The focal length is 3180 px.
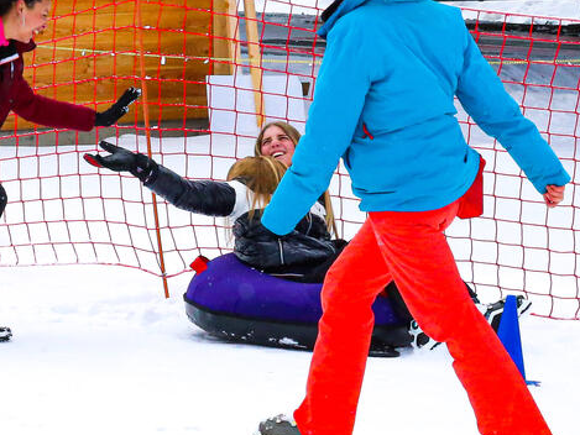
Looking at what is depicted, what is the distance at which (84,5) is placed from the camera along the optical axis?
17.2m

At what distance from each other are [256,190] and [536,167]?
300cm

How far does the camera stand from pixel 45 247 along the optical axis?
13506 millimetres

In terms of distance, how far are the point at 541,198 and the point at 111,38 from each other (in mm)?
2619

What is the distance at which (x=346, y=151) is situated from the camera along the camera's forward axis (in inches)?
298

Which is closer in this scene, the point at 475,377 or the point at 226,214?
the point at 475,377

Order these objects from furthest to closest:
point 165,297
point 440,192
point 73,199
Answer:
point 73,199 > point 165,297 > point 440,192

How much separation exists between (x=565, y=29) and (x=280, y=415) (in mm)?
18609

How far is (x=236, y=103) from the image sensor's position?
16010 mm

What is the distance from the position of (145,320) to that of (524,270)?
1540 mm

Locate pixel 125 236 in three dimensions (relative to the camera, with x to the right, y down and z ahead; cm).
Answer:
(-71, 8, 1375)

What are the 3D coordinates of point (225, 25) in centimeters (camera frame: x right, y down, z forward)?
(-35, -105, 1739)

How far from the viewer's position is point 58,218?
46.4 ft

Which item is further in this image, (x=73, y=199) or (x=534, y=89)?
(x=534, y=89)

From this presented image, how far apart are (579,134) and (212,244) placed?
5461 millimetres

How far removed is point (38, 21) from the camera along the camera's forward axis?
1007 cm

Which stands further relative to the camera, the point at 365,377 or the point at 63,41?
the point at 63,41

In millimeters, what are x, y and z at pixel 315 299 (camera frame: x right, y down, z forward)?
(85, 269, 10430)

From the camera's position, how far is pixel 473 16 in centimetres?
2698

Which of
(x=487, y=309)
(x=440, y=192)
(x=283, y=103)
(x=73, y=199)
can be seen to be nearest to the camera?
(x=440, y=192)

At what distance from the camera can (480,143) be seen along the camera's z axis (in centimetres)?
1779

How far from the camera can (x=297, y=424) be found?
7.89 m

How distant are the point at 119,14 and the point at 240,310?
22.6ft
